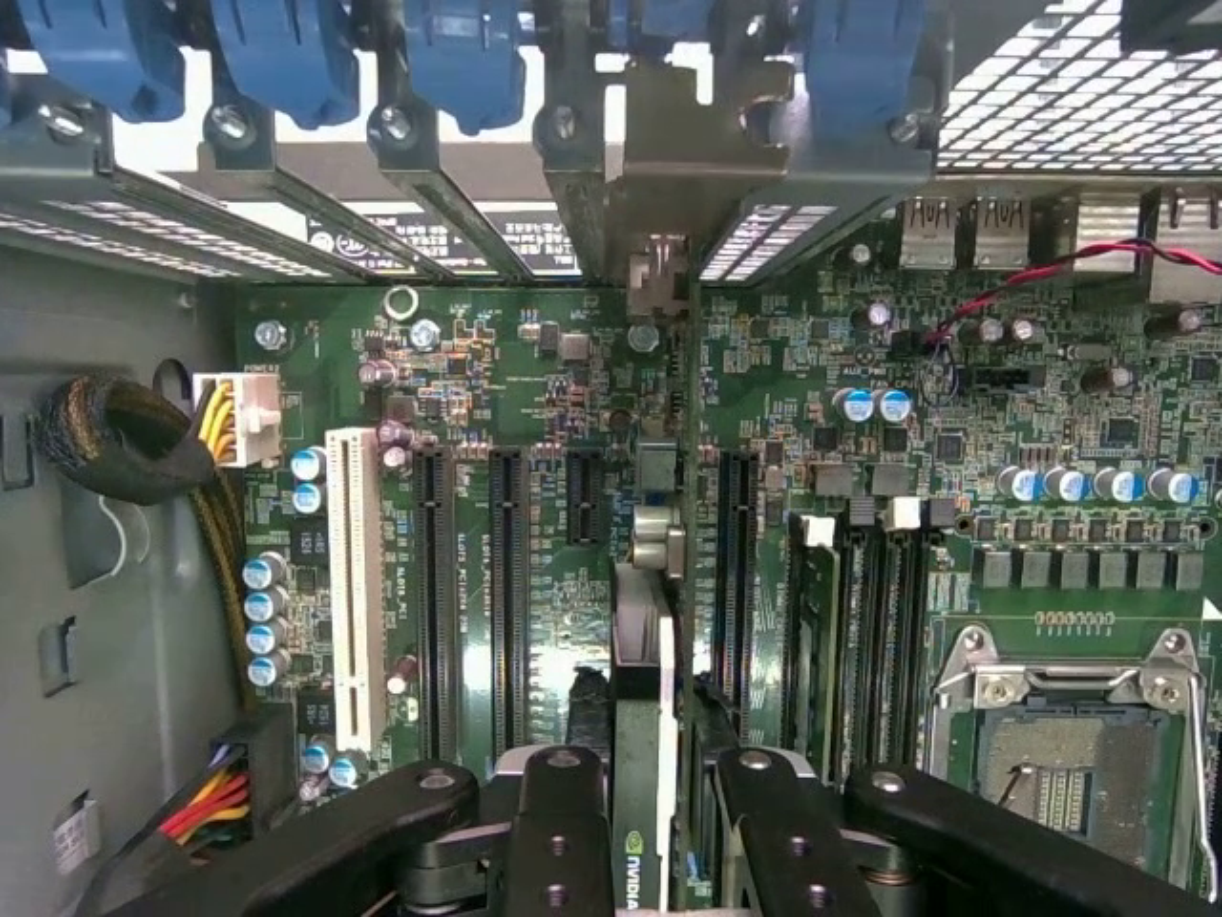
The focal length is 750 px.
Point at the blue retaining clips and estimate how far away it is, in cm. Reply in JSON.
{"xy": [461, 69], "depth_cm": 7.9}
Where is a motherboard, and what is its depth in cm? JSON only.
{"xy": [573, 411], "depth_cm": 20.2}
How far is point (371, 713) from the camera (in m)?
0.200
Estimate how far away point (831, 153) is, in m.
0.089
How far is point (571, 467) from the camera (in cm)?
20.1
